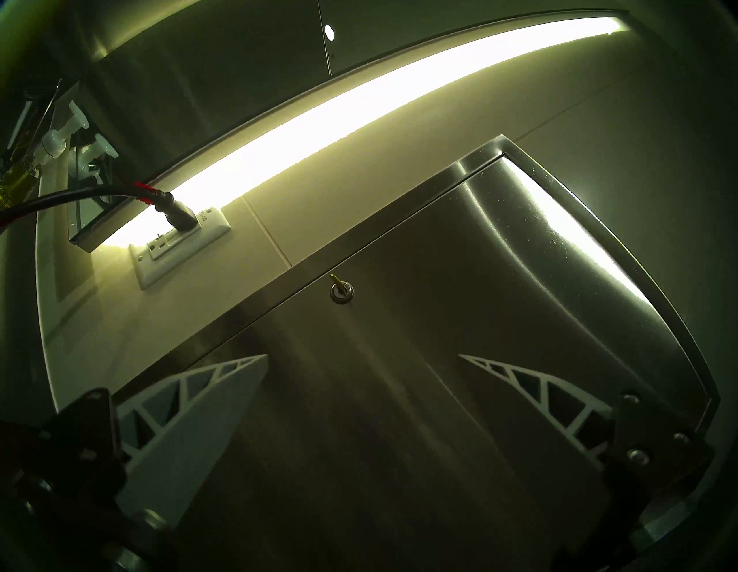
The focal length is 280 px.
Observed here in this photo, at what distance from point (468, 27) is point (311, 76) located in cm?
25.9

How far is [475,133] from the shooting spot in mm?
334

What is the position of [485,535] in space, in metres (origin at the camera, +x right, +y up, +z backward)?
(0.097, -0.200, -0.185)

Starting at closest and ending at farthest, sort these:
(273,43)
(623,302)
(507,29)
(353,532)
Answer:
(353,532), (623,302), (273,43), (507,29)

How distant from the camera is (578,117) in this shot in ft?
1.12

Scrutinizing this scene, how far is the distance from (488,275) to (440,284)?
0.159ft

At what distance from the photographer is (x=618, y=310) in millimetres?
241

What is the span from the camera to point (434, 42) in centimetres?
33.9

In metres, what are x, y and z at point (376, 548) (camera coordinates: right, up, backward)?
(0.010, -0.209, -0.189)

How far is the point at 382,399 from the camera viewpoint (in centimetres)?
23.0

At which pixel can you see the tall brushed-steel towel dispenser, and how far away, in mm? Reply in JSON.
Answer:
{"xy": [458, 319], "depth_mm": 249}

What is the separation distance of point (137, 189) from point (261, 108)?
6.04 inches

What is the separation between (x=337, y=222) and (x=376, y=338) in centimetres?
13.1

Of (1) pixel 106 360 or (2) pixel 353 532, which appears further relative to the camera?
(1) pixel 106 360

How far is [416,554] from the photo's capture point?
0.18 m

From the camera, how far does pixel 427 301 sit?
10.10 inches

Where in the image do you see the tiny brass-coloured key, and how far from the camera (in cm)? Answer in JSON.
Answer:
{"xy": [336, 282], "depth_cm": 26.3}

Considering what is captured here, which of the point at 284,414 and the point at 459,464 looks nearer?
the point at 459,464

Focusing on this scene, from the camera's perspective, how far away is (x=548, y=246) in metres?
0.27
